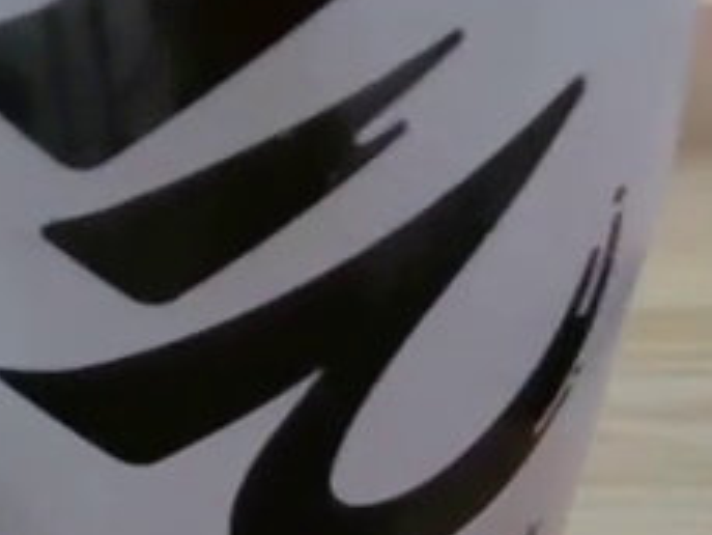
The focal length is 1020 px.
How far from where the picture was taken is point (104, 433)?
0.219ft

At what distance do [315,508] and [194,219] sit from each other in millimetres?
24

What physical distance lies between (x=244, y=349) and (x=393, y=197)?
1.4 centimetres

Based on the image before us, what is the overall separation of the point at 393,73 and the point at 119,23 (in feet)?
0.048

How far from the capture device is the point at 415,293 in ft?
0.207

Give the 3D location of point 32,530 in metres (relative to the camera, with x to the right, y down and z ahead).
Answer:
(-0.025, 0.020, 0.075)

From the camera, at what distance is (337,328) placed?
0.063 metres

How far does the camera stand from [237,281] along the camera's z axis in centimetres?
6.1

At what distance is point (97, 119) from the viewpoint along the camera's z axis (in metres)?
0.055

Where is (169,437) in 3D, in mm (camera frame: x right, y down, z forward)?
(-13, 11, 67)

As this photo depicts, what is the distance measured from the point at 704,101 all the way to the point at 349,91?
13.38 inches

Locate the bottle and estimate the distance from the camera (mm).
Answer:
[268,278], 61 mm

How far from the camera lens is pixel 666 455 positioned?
0.239 metres

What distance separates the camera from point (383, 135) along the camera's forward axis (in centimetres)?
5.7

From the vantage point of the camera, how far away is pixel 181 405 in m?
0.065
